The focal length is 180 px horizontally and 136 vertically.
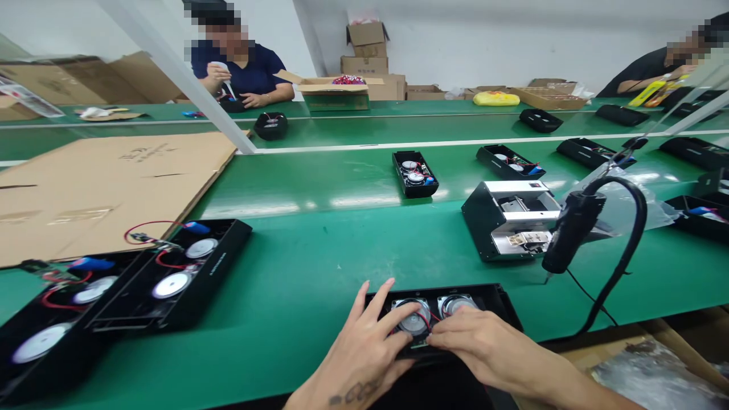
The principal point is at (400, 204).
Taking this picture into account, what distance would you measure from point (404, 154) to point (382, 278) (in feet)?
1.575

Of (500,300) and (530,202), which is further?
(530,202)

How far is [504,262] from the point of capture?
0.384 m

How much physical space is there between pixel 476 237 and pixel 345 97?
44.73 inches

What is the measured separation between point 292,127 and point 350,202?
0.926 metres

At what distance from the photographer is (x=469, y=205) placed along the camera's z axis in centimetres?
44.1

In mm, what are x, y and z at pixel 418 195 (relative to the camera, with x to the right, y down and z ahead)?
(52, -35, 518)

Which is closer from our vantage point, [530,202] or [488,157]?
[530,202]

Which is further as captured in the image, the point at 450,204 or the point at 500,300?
the point at 450,204

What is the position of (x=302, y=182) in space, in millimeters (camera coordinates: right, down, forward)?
(-309, -93, 567)

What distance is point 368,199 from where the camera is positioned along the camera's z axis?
52.2cm

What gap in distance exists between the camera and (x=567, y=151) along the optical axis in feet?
2.422

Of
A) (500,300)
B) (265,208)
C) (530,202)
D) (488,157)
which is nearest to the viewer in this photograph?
(500,300)

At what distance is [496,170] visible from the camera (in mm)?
612

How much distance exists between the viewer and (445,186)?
1.990 feet

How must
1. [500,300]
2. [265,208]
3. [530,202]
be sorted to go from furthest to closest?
[265,208], [530,202], [500,300]

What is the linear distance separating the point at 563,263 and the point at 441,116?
112.3 cm

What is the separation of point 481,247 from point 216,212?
686mm

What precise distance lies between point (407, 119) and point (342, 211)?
923 millimetres

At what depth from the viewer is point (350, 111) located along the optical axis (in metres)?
1.016

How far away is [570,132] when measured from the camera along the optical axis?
126.7cm

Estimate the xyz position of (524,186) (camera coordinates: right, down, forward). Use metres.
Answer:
(0.251, -0.049, 0.361)

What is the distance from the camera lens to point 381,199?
525 millimetres
